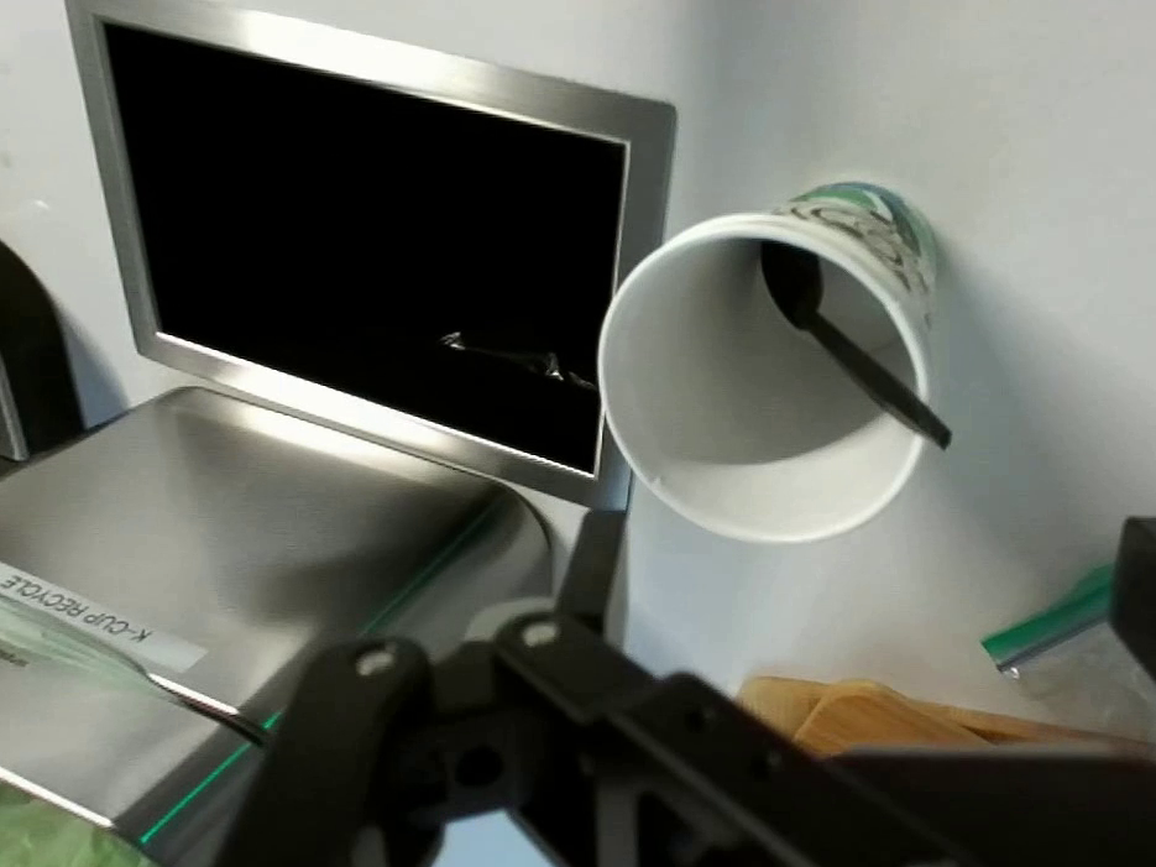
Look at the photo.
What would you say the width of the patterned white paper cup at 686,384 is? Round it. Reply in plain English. The patterned white paper cup at 686,384 measures 9 cm across.
